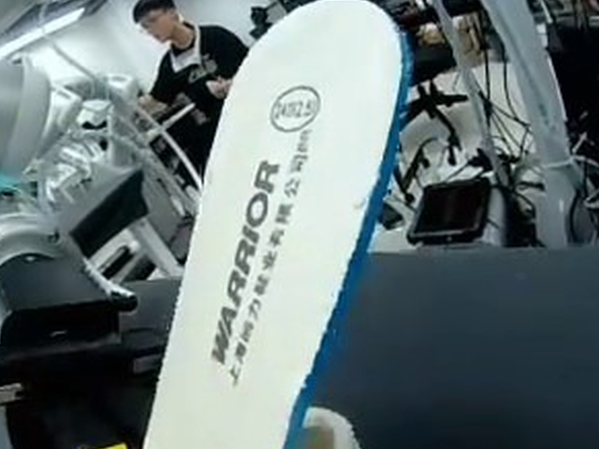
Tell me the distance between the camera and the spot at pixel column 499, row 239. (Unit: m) 0.982 meters.
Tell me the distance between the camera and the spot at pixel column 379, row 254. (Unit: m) 0.325 meters.
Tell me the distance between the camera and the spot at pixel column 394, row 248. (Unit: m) 1.739 meters.
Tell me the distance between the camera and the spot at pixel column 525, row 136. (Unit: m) 1.199 meters.
